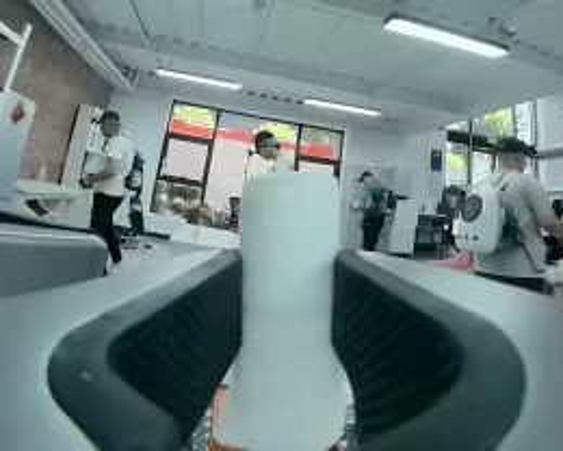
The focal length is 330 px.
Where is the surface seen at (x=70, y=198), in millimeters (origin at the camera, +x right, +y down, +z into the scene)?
(-2657, -172, 3833)

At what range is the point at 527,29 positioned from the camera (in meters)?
2.161

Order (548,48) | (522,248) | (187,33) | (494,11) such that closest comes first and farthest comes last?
(522,248) < (494,11) < (548,48) < (187,33)

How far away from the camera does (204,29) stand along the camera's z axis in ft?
10.379

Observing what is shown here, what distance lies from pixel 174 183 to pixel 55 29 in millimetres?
2885

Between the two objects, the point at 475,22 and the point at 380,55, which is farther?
the point at 380,55

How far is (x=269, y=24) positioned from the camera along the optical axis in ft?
9.415

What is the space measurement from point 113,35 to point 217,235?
2995 mm

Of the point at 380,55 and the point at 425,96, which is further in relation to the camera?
the point at 425,96

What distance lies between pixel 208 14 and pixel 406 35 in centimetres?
206.7

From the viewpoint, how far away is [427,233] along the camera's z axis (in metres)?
5.827

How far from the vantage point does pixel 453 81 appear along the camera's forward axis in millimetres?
3607

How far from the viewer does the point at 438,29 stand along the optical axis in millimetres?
1948

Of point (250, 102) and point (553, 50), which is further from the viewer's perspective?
point (250, 102)

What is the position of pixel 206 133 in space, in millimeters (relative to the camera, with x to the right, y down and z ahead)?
(-1219, -1424, 5062)

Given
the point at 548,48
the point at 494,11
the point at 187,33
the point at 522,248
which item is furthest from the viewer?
the point at 187,33

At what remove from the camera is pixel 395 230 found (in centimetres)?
556.4

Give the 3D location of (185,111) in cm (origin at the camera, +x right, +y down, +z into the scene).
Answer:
(-158.1, -174.6, 492.4)

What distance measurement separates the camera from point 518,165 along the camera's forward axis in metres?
1.775

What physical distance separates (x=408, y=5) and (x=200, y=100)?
12.105 ft

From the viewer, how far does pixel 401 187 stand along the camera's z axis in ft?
17.827

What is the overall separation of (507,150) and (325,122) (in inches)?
143.92

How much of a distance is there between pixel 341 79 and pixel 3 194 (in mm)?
3966
